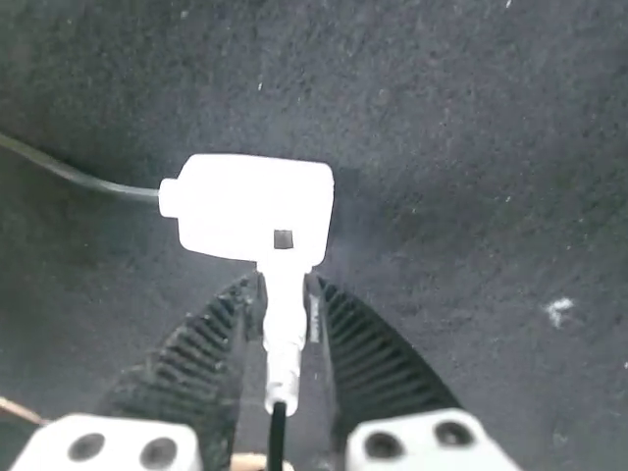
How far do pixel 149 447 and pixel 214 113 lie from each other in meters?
0.10

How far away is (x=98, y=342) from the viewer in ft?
0.65

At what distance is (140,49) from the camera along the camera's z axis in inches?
5.31

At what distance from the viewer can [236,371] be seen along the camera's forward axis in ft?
0.32

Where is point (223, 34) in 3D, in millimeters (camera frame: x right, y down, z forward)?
(-25, -57, 132)

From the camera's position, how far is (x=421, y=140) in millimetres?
144

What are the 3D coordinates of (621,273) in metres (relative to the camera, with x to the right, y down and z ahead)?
(0.115, 0.016, 0.164)

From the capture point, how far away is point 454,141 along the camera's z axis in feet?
0.47

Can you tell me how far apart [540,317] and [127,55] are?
175 millimetres

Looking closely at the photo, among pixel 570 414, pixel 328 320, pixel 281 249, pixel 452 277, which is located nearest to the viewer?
pixel 328 320

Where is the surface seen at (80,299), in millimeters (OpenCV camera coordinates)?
(-95, 29, 187)

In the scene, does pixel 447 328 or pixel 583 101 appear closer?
pixel 583 101

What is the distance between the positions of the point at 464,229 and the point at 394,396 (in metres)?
0.09

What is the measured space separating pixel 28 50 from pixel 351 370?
134 millimetres

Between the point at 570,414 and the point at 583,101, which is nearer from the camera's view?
the point at 583,101

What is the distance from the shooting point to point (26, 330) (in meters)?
0.20

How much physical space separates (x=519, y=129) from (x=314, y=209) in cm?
6.9

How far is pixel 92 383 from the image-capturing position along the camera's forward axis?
0.21 meters

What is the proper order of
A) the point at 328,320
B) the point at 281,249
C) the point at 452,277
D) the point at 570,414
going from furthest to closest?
the point at 570,414, the point at 452,277, the point at 281,249, the point at 328,320

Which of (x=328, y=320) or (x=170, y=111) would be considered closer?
(x=328, y=320)

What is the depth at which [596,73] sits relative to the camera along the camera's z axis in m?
0.13

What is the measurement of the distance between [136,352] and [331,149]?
129 millimetres

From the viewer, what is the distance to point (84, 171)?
0.514 ft
